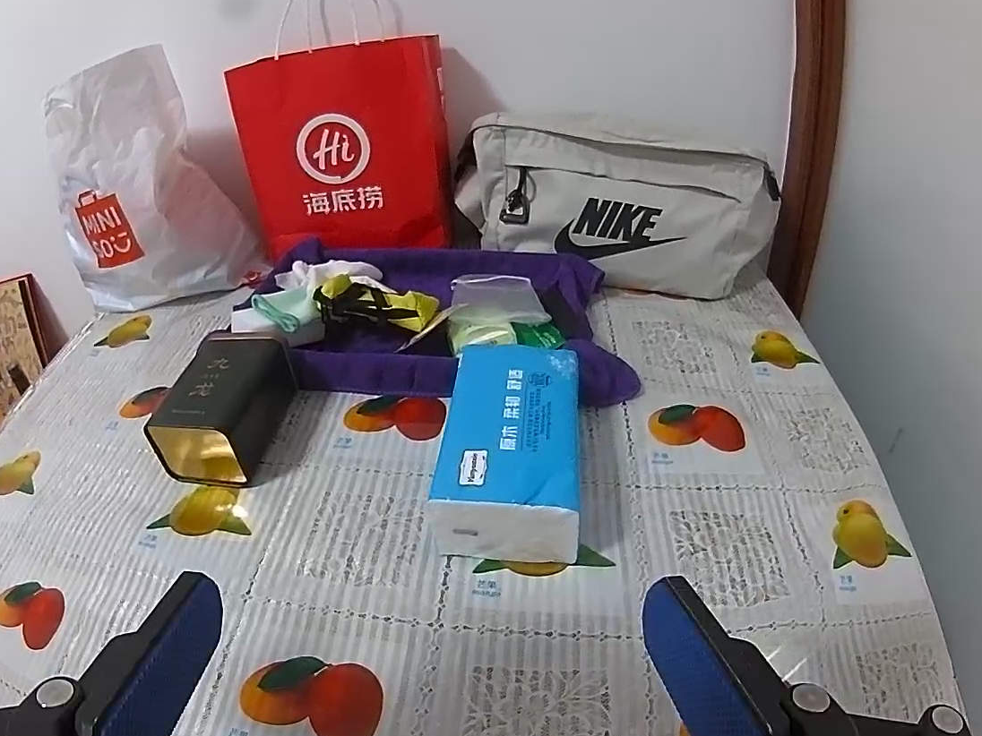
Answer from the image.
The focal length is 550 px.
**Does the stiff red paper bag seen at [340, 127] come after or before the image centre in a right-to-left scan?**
after

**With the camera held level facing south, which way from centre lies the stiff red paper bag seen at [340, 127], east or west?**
east

